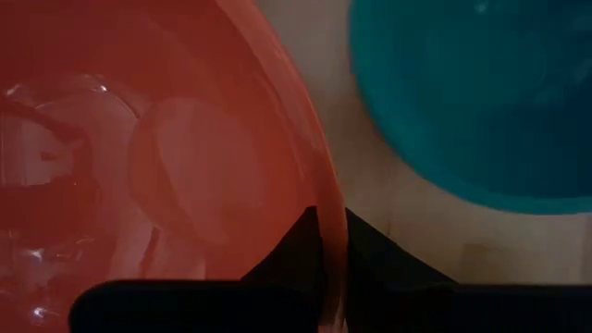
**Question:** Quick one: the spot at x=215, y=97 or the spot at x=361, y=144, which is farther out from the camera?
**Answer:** My answer is the spot at x=361, y=144.

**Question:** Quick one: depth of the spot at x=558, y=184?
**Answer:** 12.4 centimetres.

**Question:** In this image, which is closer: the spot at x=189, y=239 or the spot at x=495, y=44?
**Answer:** The spot at x=189, y=239 is nearer the lens.

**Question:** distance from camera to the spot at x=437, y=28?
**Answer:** Approximately 17.3 centimetres.

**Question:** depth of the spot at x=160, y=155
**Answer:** It's 14.1 centimetres away.

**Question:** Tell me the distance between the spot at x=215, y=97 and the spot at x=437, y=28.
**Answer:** Looks like 13.4 centimetres.

